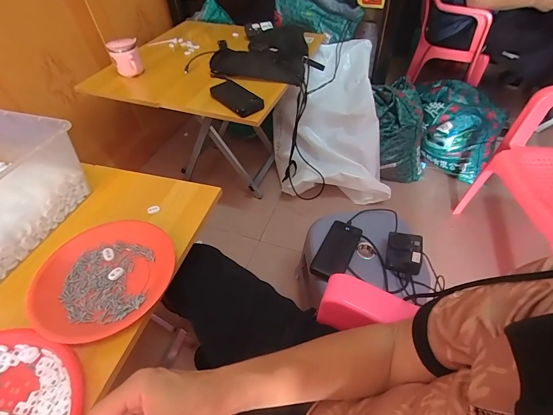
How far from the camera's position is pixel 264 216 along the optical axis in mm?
1173

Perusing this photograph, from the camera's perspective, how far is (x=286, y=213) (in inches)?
46.58

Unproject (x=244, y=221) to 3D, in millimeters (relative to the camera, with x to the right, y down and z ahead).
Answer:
(-118, 51, 1146)

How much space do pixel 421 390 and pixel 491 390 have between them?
0.096 metres

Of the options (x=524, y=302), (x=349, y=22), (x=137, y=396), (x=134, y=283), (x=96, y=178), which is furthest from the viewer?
(x=349, y=22)

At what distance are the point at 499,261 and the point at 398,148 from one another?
523 mm

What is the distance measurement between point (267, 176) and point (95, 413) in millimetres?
1023

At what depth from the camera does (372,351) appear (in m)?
0.339

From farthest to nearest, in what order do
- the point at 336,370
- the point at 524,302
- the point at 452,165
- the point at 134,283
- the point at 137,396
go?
1. the point at 452,165
2. the point at 134,283
3. the point at 336,370
4. the point at 137,396
5. the point at 524,302

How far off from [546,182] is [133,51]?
1.183 meters

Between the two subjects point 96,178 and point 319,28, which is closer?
point 96,178

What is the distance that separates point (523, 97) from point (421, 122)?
33.95 inches

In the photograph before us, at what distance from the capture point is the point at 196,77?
89.9 cm

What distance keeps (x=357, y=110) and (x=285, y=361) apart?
891mm

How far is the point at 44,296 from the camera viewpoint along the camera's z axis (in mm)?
420

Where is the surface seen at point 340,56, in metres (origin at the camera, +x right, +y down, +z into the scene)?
(0.224, -0.524, 1.051)

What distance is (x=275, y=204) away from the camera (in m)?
1.208

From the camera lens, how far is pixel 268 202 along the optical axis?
1.209 meters

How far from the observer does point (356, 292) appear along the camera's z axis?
0.434 metres

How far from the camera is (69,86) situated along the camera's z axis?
3.153ft

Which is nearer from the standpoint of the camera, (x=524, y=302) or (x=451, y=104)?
(x=524, y=302)

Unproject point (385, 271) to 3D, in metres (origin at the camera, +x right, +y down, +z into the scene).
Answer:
(0.241, 0.141, 0.666)

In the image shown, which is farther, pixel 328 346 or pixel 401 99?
pixel 401 99
